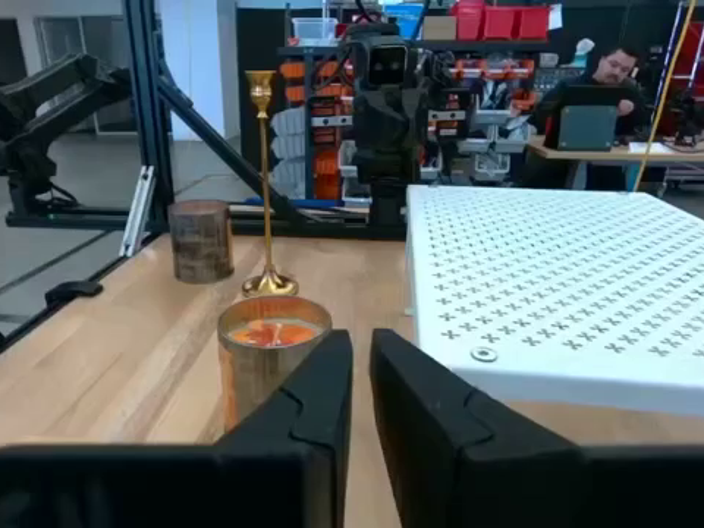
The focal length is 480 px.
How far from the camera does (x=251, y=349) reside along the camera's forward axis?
0.907ft

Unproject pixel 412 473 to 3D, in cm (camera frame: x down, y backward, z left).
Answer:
(3.3, -7.6, -0.9)

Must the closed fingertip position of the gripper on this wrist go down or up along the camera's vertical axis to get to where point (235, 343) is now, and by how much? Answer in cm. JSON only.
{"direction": "down", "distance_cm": 2.8}

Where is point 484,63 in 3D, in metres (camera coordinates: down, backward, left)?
(-0.912, -2.214, -0.598)

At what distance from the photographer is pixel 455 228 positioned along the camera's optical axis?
35.0 cm

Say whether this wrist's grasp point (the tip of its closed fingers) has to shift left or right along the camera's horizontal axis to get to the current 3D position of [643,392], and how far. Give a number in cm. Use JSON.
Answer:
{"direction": "right", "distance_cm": 10.4}

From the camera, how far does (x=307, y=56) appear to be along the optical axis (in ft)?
8.618

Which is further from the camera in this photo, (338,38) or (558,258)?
(338,38)

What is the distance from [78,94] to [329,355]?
34.78 inches

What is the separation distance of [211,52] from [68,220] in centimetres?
430.5

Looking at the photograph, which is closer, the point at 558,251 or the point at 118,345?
the point at 558,251

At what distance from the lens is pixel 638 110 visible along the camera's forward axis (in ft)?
7.855

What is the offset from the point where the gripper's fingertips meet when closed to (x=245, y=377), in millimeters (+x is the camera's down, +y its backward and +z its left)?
(49, -172, 66)

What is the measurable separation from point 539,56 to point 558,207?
7.093 ft

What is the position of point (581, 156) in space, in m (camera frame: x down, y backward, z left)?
(-0.479, -2.196, -1.015)

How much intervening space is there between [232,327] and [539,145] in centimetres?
228.7

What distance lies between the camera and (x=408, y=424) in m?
0.077

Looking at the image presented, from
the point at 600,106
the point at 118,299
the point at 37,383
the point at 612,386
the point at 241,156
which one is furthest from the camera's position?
the point at 600,106

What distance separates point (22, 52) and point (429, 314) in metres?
5.500

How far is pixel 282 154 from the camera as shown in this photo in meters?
2.909

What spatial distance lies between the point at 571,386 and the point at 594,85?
7.759 feet

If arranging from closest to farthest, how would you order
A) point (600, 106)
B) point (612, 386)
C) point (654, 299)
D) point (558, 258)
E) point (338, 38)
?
point (612, 386)
point (654, 299)
point (558, 258)
point (600, 106)
point (338, 38)

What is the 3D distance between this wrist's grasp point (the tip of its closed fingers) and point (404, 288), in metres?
0.476

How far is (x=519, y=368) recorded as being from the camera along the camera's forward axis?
18.4 cm

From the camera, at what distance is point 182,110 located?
68.3cm

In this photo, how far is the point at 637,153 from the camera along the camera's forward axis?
2.197m
